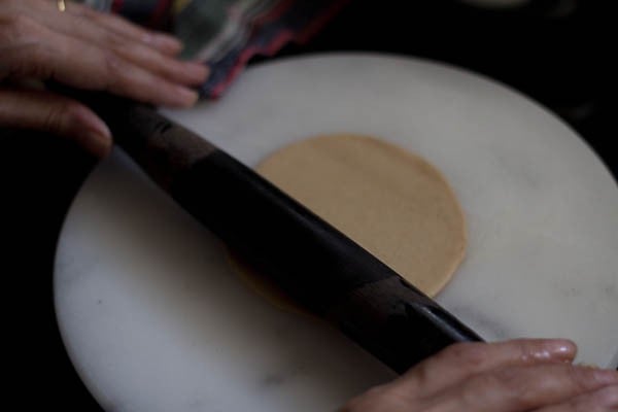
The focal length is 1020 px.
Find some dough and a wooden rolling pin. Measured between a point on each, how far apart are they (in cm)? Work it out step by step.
Dough: at (372, 205), depth ≈ 49.3 cm
Wooden rolling pin: at (283, 237), depth ≈ 45.0 cm
Gap in the image plane ≈ 4.4 cm
Depth gap = 49.3 - 45.0 = 4.3 cm
Total distance = sqrt(gap in the image plane^2 + depth gap^2) = sqrt(4.4^2 + 4.3^2) = 6.2 cm
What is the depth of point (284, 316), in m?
0.465
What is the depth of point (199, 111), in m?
0.563
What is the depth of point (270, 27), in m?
0.626
